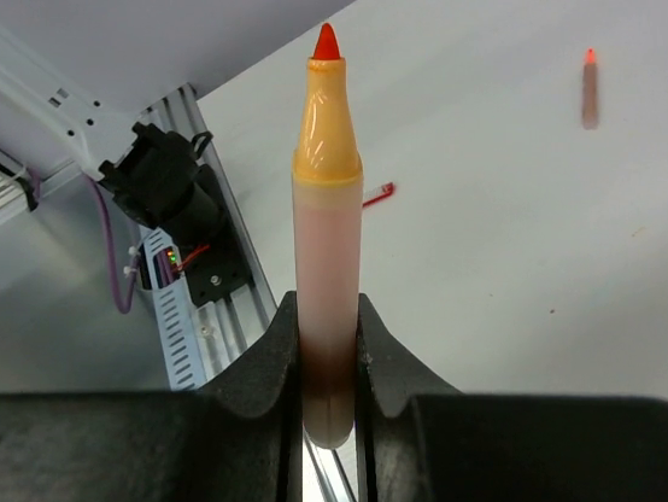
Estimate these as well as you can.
Input: Compare the depth of pixel (374, 214) and pixel (37, 139); which is closer to the camera?
Output: pixel (374, 214)
Input: Compare the depth of pixel (623, 500) and pixel (288, 454); which is closer to the camera?
Output: pixel (623, 500)
Input: Compare the depth of pixel (289, 278) and pixel (45, 169); which is closer to the camera?
Output: pixel (289, 278)
Input: What's the distance from my viewpoint to pixel (388, 387)? Roughly is fine.
Output: 8 centimeters
Input: How far from pixel (37, 139) is pixel (289, 278)? Roughly is fine.
Output: 50 centimeters
Input: Distance from pixel (374, 214) to pixel (623, 500)? Roughly is fine.
Output: 46 centimeters
